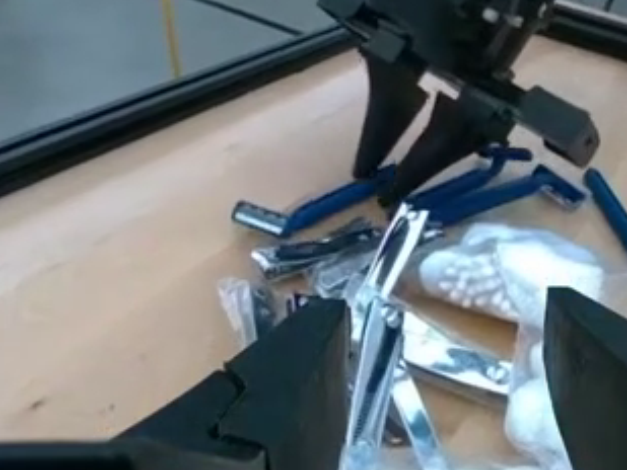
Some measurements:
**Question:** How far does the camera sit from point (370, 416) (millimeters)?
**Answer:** 245

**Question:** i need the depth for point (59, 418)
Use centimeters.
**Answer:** 24.8

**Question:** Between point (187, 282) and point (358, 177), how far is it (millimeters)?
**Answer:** 126

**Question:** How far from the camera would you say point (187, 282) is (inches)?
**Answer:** 12.2

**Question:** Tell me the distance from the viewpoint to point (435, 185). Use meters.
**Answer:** 0.399

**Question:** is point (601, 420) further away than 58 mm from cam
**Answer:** yes

